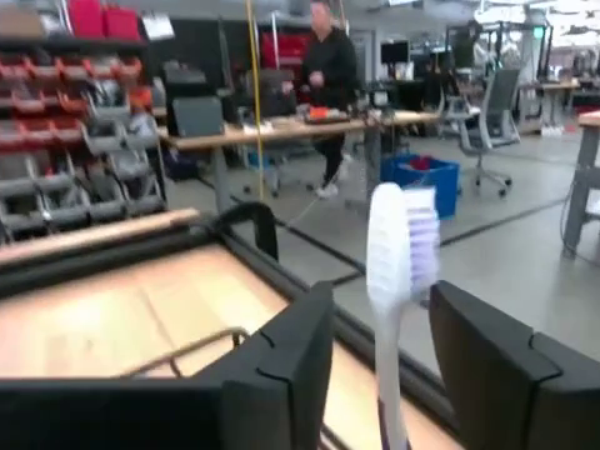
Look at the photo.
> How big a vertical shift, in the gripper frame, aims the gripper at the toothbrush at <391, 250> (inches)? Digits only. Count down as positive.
-0.4
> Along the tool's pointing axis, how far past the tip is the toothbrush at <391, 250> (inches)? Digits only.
0.3
